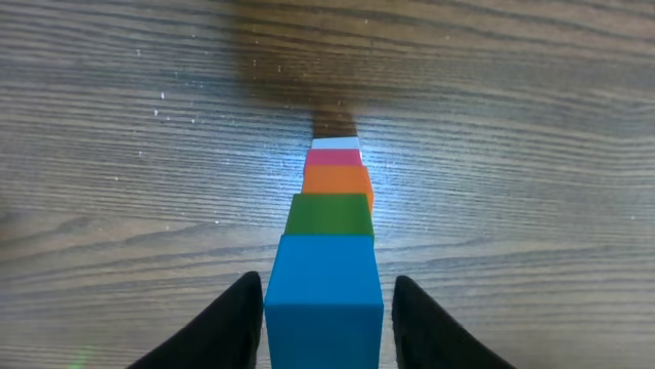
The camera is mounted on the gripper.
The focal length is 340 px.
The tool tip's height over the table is 0.104 m.
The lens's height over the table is 0.182 m.
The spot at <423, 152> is 0.000 m above the table.
